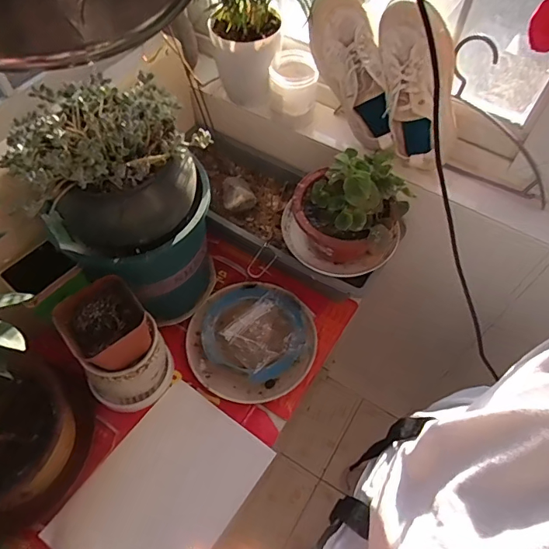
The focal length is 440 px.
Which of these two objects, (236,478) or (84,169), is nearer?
(84,169)

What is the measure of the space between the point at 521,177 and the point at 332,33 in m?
0.387

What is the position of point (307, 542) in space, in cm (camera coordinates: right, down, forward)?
(9.7, 79.5, 129.9)

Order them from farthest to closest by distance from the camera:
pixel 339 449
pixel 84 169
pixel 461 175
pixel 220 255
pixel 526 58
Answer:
1. pixel 339 449
2. pixel 220 255
3. pixel 461 175
4. pixel 526 58
5. pixel 84 169

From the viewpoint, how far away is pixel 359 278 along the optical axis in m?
0.732

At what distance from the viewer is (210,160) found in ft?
2.987

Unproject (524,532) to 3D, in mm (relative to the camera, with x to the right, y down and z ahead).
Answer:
(131, 136, 228)

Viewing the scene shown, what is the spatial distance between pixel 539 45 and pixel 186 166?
47.1cm

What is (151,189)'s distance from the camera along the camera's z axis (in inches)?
21.62

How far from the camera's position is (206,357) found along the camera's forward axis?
75.7cm

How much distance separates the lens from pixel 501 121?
2.329 ft

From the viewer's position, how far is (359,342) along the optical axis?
145.2cm

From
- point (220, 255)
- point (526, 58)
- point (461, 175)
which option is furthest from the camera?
point (220, 255)

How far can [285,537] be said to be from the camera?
1.294m

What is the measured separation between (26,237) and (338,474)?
3.911ft

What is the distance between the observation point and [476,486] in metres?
0.276

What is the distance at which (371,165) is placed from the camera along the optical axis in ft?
2.127

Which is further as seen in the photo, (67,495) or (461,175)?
(461,175)

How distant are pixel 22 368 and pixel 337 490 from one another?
1.101m

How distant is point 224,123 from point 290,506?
112.0 cm

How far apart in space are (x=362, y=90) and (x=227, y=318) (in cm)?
44.1

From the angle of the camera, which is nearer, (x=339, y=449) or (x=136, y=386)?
(x=136, y=386)

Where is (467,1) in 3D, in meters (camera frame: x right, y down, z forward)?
(0.262, -0.371, 0.603)
